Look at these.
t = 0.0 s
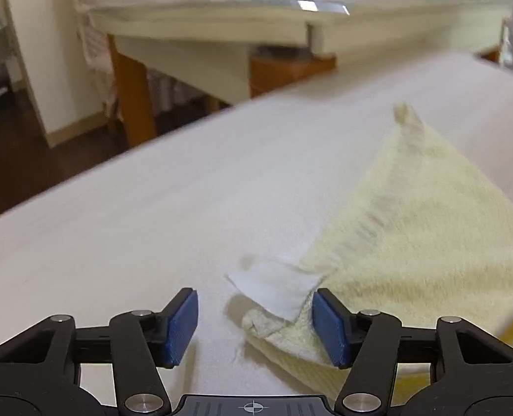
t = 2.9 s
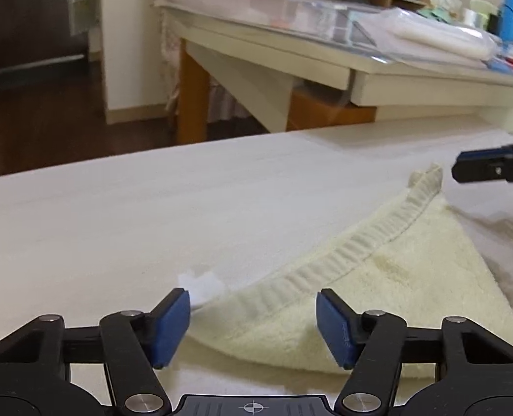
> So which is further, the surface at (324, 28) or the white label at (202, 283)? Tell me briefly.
The surface at (324, 28), I'd say.
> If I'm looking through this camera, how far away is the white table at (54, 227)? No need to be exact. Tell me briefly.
Maybe 0.24 metres.
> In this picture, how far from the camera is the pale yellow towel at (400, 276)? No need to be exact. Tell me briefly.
I'd estimate 0.20 metres.
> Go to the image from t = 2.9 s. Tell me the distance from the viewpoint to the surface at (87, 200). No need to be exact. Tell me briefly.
Roughly 0.27 metres from the viewpoint.
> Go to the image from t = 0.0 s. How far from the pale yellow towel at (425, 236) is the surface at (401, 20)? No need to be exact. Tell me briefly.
About 0.39 metres.
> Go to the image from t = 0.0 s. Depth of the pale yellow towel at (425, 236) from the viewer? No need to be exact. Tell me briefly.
Somewhere near 0.21 metres.
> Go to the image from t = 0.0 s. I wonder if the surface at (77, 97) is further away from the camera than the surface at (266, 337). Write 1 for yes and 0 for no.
1
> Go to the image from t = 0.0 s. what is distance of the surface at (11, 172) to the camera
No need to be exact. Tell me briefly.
1.50 metres.
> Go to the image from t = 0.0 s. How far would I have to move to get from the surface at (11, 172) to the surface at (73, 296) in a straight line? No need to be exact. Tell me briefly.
It's about 1.71 metres.
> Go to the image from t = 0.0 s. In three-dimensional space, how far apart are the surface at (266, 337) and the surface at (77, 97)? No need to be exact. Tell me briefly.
1.79 metres
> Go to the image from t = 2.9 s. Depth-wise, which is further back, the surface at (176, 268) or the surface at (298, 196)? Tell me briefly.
Probably the surface at (298, 196).
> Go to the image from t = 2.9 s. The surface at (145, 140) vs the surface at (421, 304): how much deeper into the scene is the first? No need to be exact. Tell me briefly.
I'd say 1.48 metres.
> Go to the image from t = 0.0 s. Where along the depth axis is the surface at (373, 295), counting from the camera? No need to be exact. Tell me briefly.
Depth: 0.17 metres.
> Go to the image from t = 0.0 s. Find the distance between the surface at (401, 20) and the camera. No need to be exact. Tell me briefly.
Roughly 0.45 metres from the viewpoint.
